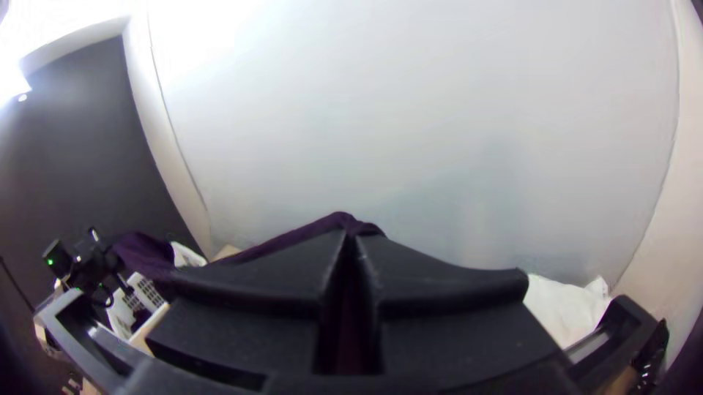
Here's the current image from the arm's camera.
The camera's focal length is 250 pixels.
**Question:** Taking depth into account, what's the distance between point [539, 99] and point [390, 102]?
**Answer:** roughly 319 millimetres

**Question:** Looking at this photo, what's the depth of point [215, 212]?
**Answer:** roughly 1142 millimetres

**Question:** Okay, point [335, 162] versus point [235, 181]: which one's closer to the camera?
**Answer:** point [335, 162]

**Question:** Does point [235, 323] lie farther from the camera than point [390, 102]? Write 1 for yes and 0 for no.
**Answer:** 0

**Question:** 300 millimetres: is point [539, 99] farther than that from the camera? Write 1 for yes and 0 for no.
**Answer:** 1

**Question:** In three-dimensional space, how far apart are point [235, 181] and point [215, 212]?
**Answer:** roughly 373 millimetres

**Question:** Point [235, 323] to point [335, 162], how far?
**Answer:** roughly 631 millimetres

